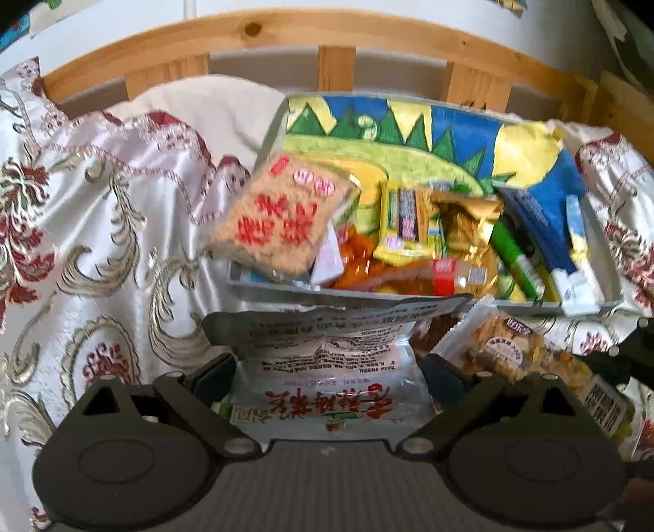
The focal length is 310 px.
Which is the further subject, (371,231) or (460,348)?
(371,231)

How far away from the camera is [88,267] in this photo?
0.172 meters

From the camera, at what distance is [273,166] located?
22.4 cm

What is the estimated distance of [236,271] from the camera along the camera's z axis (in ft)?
0.701

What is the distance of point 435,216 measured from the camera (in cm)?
23.9

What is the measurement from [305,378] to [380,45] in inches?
15.65

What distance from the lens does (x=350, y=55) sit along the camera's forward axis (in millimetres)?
311

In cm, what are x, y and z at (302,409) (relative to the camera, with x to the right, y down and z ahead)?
(-1.2, 5.5, 12.6)

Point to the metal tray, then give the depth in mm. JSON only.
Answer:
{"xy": [282, 286], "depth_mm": 204}

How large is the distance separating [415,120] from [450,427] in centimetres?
34.9

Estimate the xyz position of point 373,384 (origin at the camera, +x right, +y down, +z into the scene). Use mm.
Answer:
(20, 46, 132)

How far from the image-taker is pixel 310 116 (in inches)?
12.71

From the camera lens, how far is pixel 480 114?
304mm

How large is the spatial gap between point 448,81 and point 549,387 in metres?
0.440

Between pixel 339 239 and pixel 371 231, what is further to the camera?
pixel 371 231

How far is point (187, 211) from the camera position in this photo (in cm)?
25.3

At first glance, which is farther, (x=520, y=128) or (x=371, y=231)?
(x=520, y=128)

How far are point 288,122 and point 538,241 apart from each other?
0.300 meters
